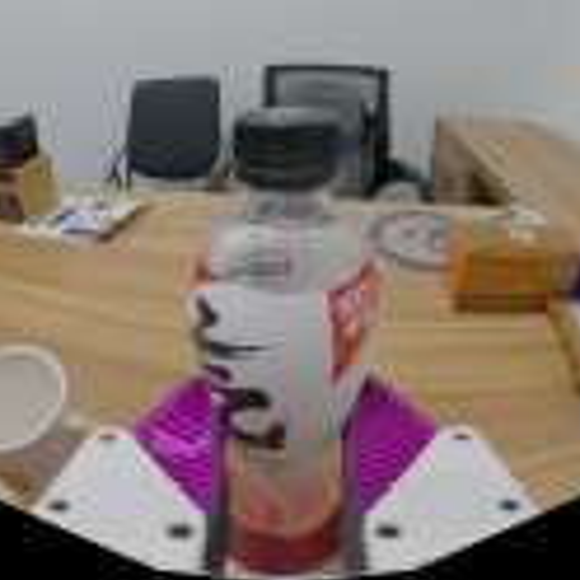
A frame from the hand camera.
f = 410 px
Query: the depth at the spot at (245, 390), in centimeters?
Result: around 10 centimeters
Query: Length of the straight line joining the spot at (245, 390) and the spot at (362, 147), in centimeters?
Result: around 115 centimeters
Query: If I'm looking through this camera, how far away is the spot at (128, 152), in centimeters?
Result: around 145 centimeters
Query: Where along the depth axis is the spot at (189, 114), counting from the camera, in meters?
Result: around 1.39 meters
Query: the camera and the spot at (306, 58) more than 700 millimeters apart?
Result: yes
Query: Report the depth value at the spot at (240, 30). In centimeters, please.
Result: around 138 centimeters
